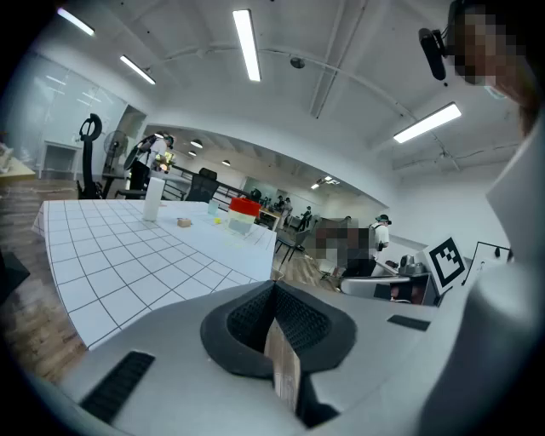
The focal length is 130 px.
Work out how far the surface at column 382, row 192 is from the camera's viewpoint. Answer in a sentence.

The depth is 2.66 m.

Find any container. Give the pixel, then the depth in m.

column 242, row 213, 0.74 m

